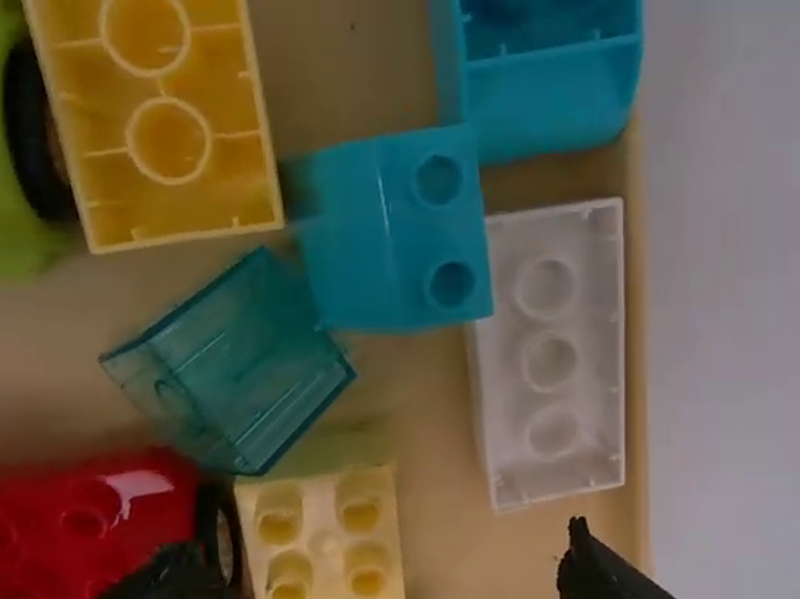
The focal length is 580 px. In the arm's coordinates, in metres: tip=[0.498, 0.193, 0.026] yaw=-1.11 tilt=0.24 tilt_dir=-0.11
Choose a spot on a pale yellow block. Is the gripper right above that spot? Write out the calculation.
Pale yellow block: pixel (322, 515)
Going straight down, the gripper lands at: (364, 493)
Gap right in the image: about -0.008 m
Gap up in the image: about -0.004 m
Image right, in the arm's axes = (cos(yaw), sin(yaw)) = (cos(-1.11), sin(-1.11)) = (0.445, -0.896)
Image up, in the arm's axes = (-sin(yaw), cos(yaw)) = (0.896, 0.445)
Move = gap right * image right + gap up * image up = -0.008 * (0.445, -0.896) + (-0.004) * (0.896, 0.445) = (-0.007, 0.005) m
Goal = tip + move = (0.498, 0.193) + (-0.007, 0.005) = (0.491, 0.198) m
Length of the move = sqrt((-0.007)^2 + 0.005^2) = 0.009 m
Lined up (within 0.02 m)? 0.009 < 0.02, so yes
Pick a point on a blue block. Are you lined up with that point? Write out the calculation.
Blue block: pixel (236, 369)
Going straight down, the gripper lands at: (364, 493)
Gap right in the image: about -0.023 m
Gap up in the image: about 0.029 m
Image right, in the arm's axes = (cos(yaw), sin(yaw)) = (cos(-1.11), sin(-1.11)) = (0.445, -0.896)
Image up, in the arm's axes = (-sin(yaw), cos(yaw)) = (0.896, 0.445)
Move = gap right * image right + gap up * image up = -0.023 * (0.445, -0.896) + 0.029 * (0.896, 0.445) = (0.016, 0.034) m
Goal = tip + move = (0.498, 0.193) + (0.016, 0.034) = (0.514, 0.227) m
Length of the move = sqrt(0.016^2 + 0.034^2) = 0.038 m
Lined up (within 0.02 m)? 0.038 >= 0.02, so no
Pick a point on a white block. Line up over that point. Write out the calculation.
White block: pixel (548, 357)
Going straight down, the gripper lands at: (364, 493)
Gap right in the image: about 0.040 m
Gap up in the image: about 0.027 m
Image right, in the arm's axes = (cos(yaw), sin(yaw)) = (cos(-1.11), sin(-1.11)) = (0.445, -0.896)
Image up, in the arm's axes = (-sin(yaw), cos(yaw)) = (0.896, 0.445)
Move = gap right * image right + gap up * image up = 0.040 * (0.445, -0.896) + 0.027 * (0.896, 0.445) = (0.042, -0.024) m
Goal = tip + move = (0.498, 0.193) + (0.042, -0.024) = (0.540, 0.169) m
Length of the move = sqrt(0.042^2 + (-0.024)^2) = 0.048 m
Lined up already (within 0.02 m)? 0.048 >= 0.02, so no
